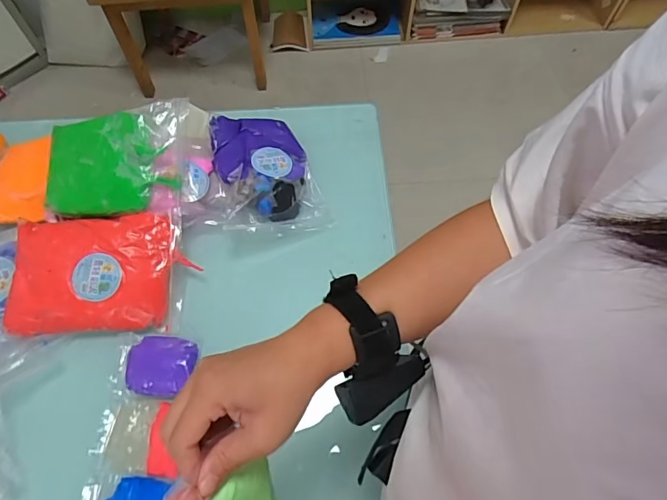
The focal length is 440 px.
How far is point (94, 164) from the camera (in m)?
0.708
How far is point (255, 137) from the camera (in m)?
0.775
